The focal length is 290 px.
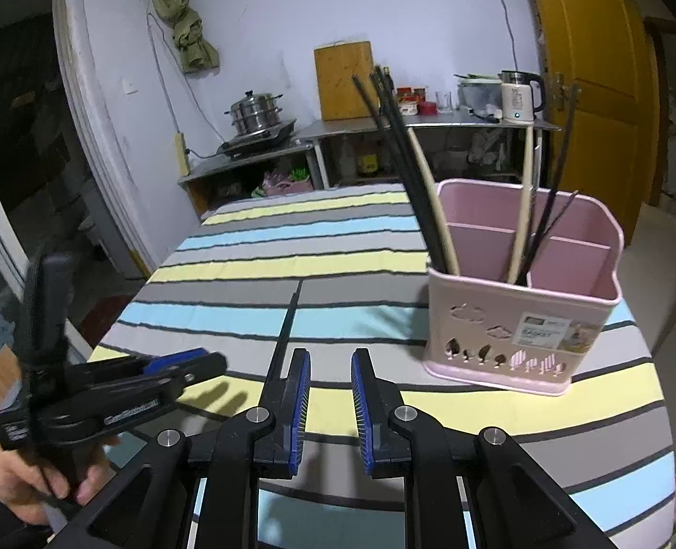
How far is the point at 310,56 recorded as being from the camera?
127.4 cm

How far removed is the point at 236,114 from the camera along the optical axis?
123.6cm

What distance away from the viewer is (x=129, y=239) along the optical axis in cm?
121.3

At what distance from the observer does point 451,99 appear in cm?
129.7

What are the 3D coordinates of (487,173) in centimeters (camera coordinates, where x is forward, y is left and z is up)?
(132.7, -78.6, 53.4)

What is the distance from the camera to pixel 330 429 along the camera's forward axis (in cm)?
21.6

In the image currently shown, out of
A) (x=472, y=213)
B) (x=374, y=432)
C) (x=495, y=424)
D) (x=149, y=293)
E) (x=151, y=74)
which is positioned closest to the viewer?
(x=374, y=432)

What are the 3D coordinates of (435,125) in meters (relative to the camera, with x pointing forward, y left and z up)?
(1.023, -0.397, 0.602)

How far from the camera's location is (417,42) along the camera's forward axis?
1.134 metres

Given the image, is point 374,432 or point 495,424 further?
point 495,424

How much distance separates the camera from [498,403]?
199 mm

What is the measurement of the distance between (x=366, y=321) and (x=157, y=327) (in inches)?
11.78

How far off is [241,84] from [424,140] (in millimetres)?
1104

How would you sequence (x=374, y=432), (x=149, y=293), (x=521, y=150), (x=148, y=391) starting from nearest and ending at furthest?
(x=374, y=432), (x=148, y=391), (x=149, y=293), (x=521, y=150)

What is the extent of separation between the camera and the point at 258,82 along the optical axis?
54.78 inches

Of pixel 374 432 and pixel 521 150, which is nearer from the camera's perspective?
pixel 374 432

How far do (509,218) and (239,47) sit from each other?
5.865ft

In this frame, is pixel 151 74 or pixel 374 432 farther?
pixel 151 74

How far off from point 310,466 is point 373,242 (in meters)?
0.308

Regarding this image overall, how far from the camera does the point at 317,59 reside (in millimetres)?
1268

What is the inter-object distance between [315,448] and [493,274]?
196 mm

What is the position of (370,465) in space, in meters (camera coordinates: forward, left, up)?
(0.065, -0.009, -0.050)

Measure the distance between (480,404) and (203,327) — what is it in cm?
32.8
